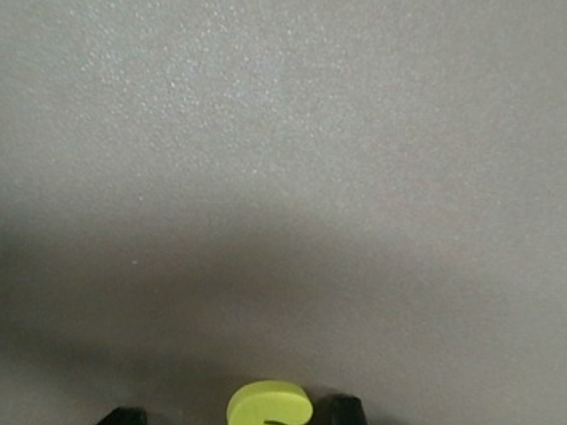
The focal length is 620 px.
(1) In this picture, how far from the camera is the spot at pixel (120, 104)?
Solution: Its depth is about 14.4 centimeters.
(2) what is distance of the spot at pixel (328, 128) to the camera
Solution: 15.1 centimeters or so.
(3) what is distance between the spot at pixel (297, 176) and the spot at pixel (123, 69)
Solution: Around 4.8 centimeters, point to point.
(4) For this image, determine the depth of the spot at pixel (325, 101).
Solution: The depth is 15.0 centimeters.
